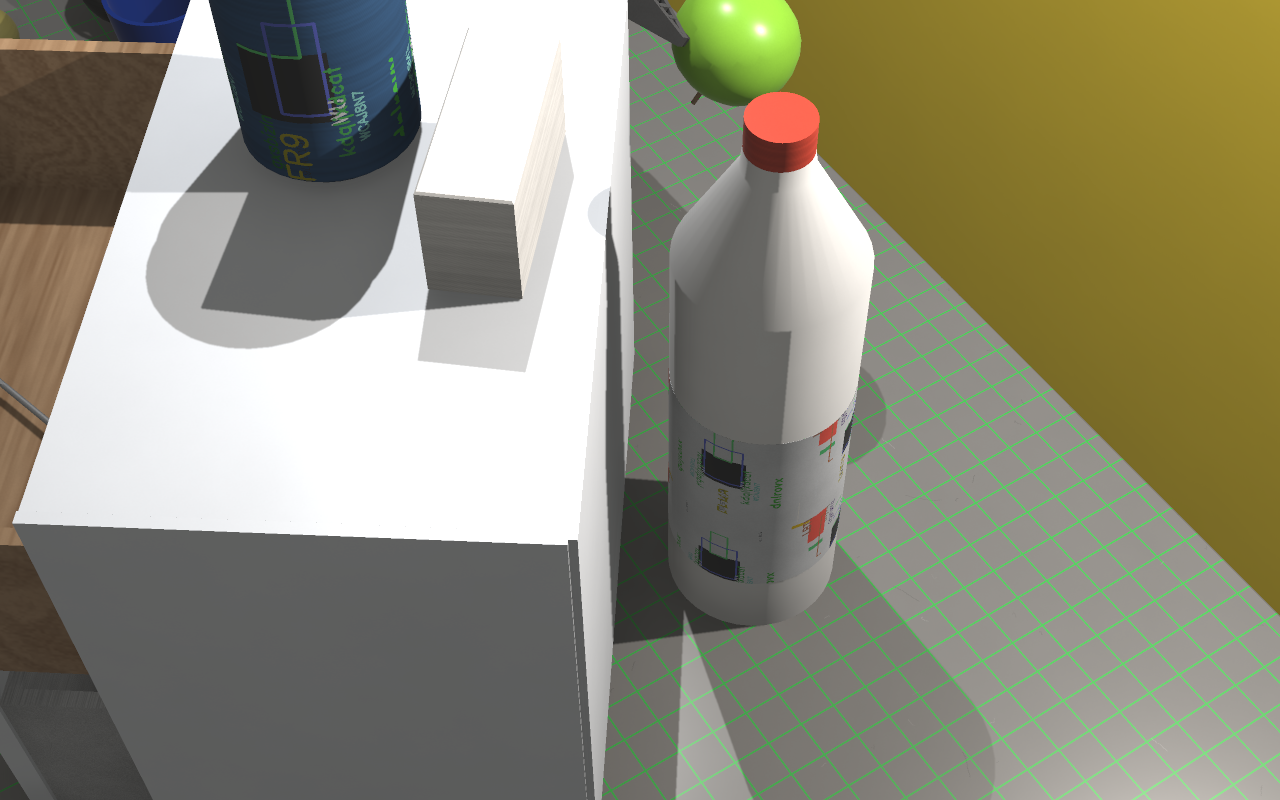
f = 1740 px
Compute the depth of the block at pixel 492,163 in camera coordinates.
That's 67.0 cm.
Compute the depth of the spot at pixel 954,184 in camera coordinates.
That's 124.0 cm.
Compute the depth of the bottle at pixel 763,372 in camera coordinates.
That's 74.4 cm.
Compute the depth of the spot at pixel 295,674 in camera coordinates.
That's 70.9 cm.
